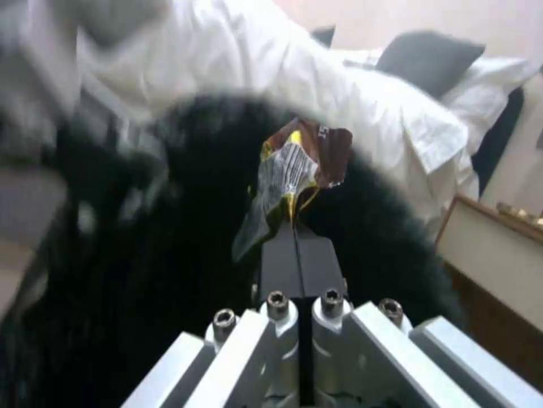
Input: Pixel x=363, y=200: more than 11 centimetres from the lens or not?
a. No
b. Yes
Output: b
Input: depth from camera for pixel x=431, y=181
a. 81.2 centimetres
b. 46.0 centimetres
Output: a
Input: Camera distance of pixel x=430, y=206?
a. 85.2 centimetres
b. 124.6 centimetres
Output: a
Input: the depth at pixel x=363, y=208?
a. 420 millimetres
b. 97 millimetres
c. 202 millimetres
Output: c
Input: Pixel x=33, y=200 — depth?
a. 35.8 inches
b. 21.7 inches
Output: b
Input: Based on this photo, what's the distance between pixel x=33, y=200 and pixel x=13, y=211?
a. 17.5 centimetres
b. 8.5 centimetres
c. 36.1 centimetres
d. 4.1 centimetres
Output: d
